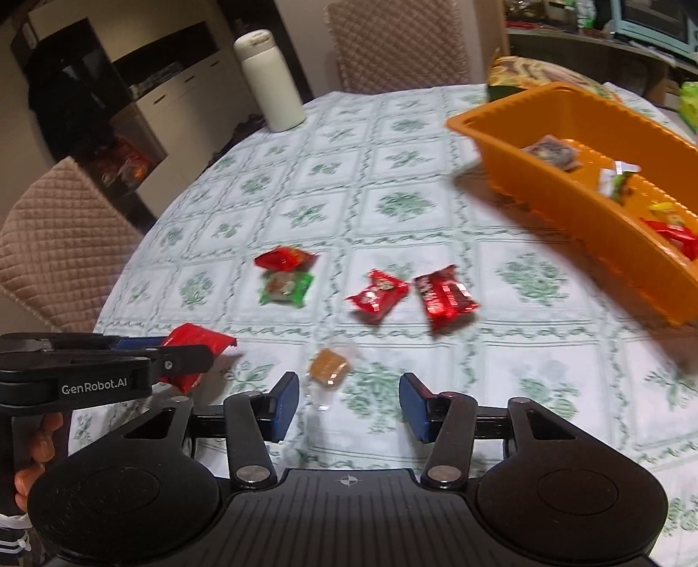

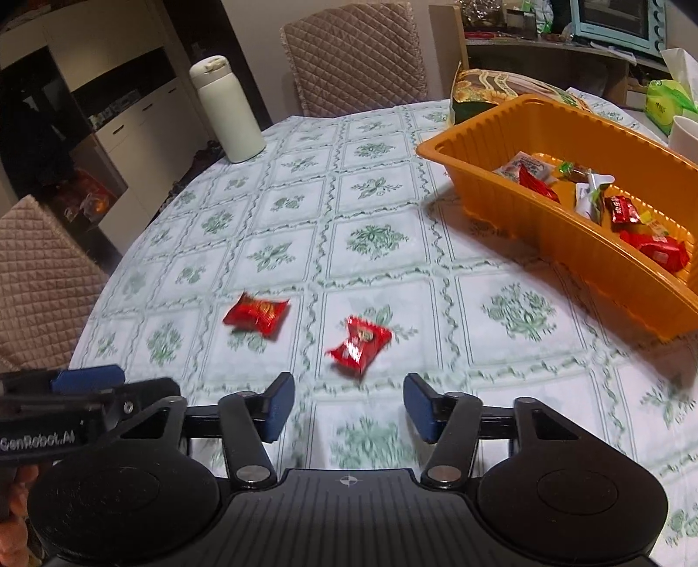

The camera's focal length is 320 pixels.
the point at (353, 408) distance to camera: 194 millimetres
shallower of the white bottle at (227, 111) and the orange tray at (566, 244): The orange tray
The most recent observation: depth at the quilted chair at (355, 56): 830 millimetres
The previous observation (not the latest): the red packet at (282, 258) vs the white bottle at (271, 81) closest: The red packet
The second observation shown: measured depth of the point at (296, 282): 271 millimetres
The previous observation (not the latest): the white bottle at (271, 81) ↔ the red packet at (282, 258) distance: 363 millimetres
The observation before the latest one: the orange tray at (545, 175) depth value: 185 millimetres
